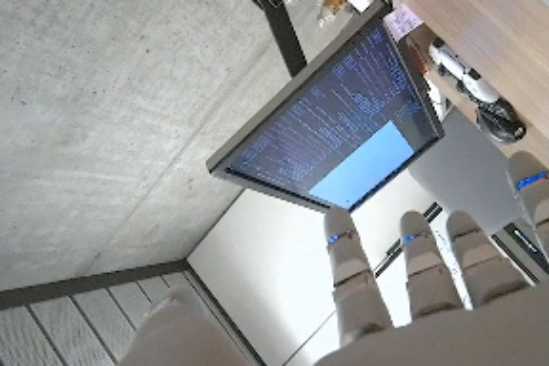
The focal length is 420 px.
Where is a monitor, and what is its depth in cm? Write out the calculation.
Location: (344, 126)
Endpoints: (274, 196), (413, 62)
Size in pixels = √((413 - 274)² + (196 - 62)²) = 193 px
Real size ≈ 36.5 cm
Distance = focal length · real size / size in pixels = 420 · 36.5 / 193 = 79.4 cm
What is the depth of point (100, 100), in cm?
131.1
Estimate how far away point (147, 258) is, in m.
2.324
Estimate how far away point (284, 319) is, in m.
2.451
